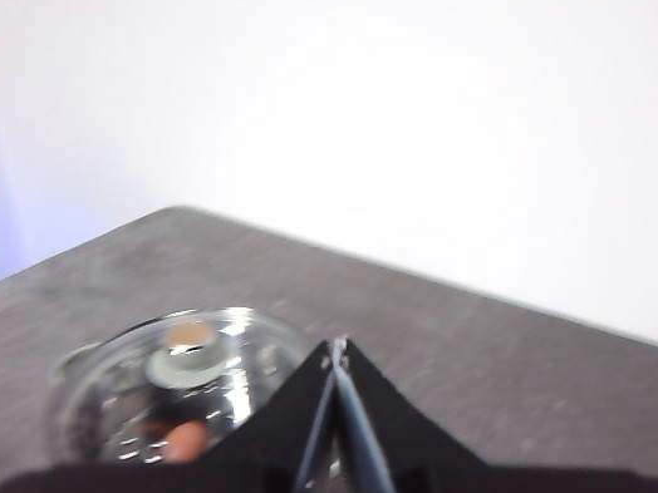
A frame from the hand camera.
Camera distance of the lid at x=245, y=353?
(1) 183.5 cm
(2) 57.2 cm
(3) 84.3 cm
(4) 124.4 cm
2

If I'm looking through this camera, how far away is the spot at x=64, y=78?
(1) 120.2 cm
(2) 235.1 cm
1

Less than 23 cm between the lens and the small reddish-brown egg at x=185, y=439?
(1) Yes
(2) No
2

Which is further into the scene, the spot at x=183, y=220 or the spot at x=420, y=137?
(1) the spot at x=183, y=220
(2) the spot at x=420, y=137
1

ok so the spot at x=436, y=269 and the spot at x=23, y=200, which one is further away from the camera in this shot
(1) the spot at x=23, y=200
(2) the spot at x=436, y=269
1

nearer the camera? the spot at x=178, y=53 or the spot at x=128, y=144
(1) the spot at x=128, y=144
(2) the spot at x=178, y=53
2

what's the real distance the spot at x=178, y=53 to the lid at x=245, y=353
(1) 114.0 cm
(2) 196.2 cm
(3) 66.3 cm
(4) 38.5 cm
3

